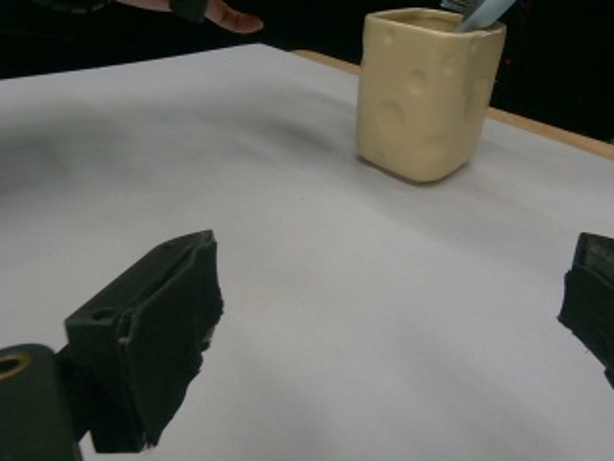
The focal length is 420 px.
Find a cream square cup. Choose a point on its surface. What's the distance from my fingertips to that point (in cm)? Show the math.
Where the fingertips would meet: at (381, 254), depth ~ 11.2 cm
Cream square cup: at (428, 66), depth ~ 27.0 cm
Ahead = object depth - fingertip depth = 27.0 - 11.2 = 15.8 cm
Right of the fingertips ~ 4.3 cm
Down from the fingertips ~ -11.3 cm
Straight-line distance = sqrt(ahead**2 + right**2 + down**2) = sqrt(15.8**2 + 4.3**2 + (-11.3)**2) = 19.9 cm
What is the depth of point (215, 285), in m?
0.09
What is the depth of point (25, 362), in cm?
6.0
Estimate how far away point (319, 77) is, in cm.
54.1
